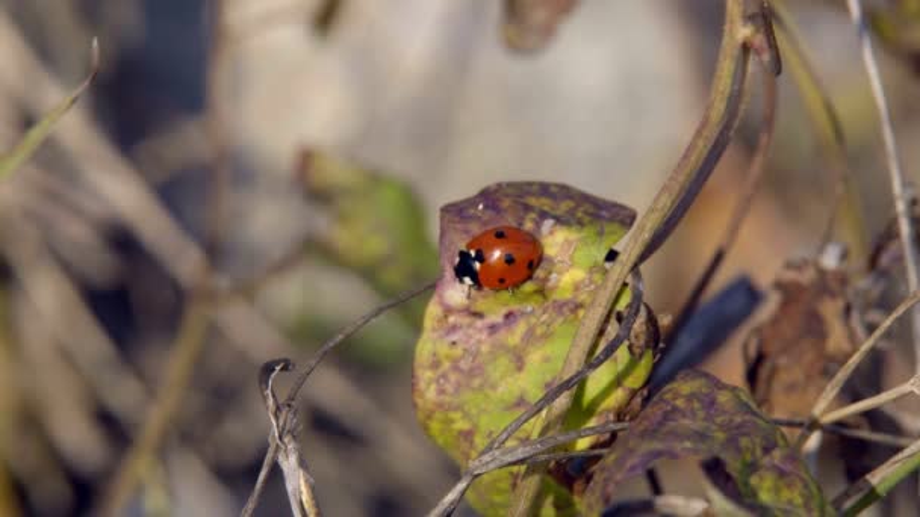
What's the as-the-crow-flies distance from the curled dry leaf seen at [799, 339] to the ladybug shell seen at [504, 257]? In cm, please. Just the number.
2.9
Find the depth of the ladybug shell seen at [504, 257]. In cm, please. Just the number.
11.4
